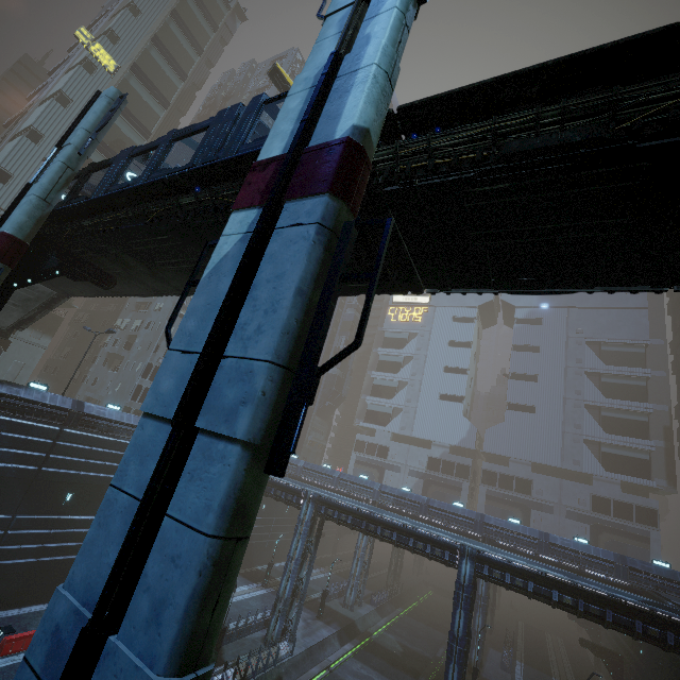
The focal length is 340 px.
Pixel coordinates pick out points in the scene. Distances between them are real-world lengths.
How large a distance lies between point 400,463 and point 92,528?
227ft

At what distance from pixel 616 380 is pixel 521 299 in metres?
22.3

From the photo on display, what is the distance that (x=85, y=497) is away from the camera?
26922 mm

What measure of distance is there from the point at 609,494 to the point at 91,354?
8178cm

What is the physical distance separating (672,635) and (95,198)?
3466cm

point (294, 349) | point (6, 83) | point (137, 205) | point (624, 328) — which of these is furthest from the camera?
point (6, 83)

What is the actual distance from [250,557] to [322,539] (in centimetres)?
1832

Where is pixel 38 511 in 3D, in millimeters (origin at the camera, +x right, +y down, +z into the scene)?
(-21622, 12318, 24406)

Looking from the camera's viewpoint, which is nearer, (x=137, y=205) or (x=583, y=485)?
(x=137, y=205)

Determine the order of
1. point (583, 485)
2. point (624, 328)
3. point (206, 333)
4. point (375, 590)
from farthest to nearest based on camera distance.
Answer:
point (624, 328), point (583, 485), point (375, 590), point (206, 333)

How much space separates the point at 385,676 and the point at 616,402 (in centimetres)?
5356

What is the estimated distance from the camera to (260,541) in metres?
44.9

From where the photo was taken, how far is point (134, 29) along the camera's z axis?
4594 cm

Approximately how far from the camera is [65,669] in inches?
125

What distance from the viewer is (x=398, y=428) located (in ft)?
233

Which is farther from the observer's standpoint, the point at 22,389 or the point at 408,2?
the point at 22,389

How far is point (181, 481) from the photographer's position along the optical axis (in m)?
3.77

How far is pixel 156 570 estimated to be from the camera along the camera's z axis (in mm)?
3424

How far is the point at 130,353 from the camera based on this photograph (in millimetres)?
46719

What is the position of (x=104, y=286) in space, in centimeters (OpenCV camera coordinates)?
(-1089, -248, 1573)

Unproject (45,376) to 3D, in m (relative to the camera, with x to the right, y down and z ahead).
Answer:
(-44.63, 5.55, 51.47)

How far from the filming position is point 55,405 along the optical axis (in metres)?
25.1
